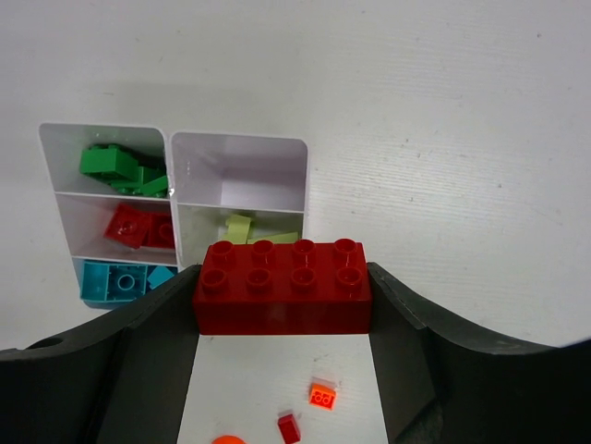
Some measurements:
Estimate the depth separation of the spot at pixel <404, 43> relative to the spot at pixel <131, 263>. Say it as you would aloud. -> Eight centimetres.
What depth would a depth sensor at the camera report for the spot at pixel <118, 52>? Say it as you would aloud. -> Thirty-nine centimetres.
How far would I have to move to get from the spot at pixel <368, 92> to the spot at pixel <131, 263> in a straight line? Say it as you would aloud. -> Twenty-seven centimetres.
Could you check which is nearer to the camera, the spot at pixel <54, 145> or the spot at pixel <368, 92>? -> The spot at pixel <54, 145>.
Guess how far the spot at pixel <165, 290> is from the lens. Say it as you would aloud. -> Eleven centimetres.
Tell me the distance between the camera and the spot at pixel <434, 210>. Say it as you would aloud. -> Thirty-six centimetres.
How far is the spot at pixel <434, 210> to the spot at pixel <165, 290>? Say it as you would aloud. -> Thirty-one centimetres.
What distance is there between the spot at pixel <54, 145> and the spot at pixel <118, 52>? Say it as you would aloud. -> Seventeen centimetres.
